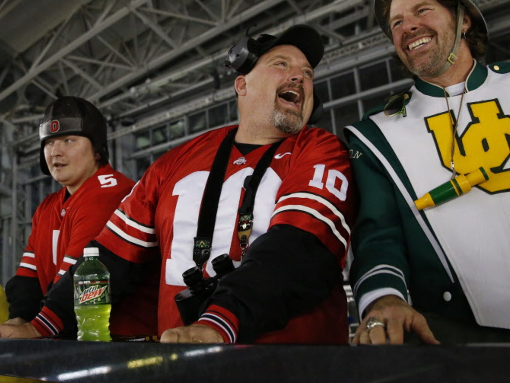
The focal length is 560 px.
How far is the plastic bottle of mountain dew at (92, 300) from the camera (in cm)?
164.8
